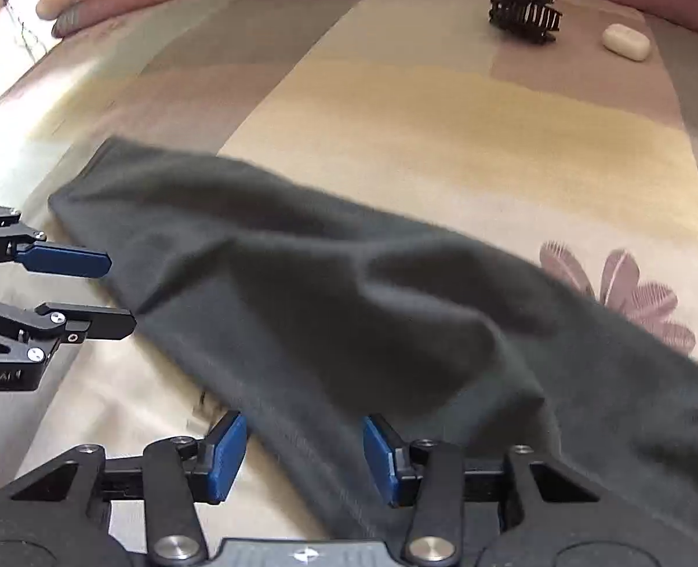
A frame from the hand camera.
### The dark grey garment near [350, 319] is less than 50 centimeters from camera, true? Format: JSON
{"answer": true}

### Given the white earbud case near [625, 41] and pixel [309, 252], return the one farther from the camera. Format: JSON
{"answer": "white earbud case near [625, 41]"}

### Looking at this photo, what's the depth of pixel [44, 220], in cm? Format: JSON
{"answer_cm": 34}

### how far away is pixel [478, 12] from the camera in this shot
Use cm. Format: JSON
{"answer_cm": 39}

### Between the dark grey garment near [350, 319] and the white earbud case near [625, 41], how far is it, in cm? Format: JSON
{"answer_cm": 40}

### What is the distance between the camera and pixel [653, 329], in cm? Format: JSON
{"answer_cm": 19}

